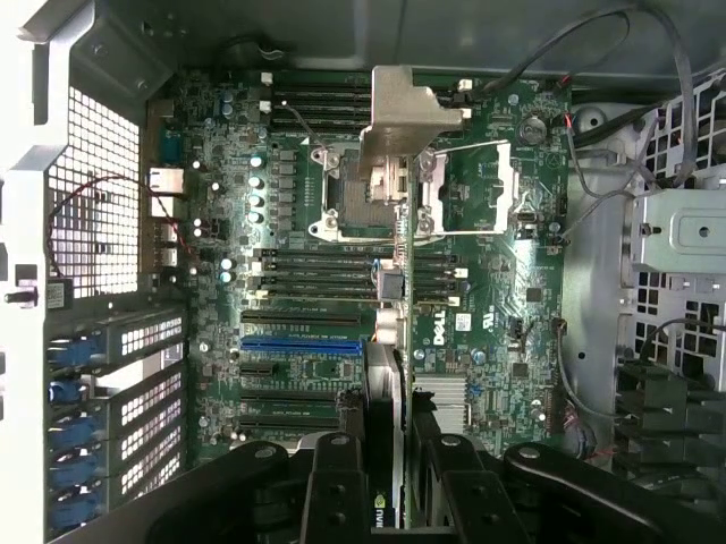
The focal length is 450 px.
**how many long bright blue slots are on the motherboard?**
there is one long bright blue slot.

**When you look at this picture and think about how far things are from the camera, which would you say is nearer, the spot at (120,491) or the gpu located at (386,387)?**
The gpu located at (386,387) is in front.

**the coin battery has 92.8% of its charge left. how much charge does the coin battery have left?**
92.8%

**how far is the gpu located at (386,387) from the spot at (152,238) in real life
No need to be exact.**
Around 24cm, point to point.

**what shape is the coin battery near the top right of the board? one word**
round

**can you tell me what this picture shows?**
a black gripper is holding a graphics card over a green dell motherboard inside an open computer case.

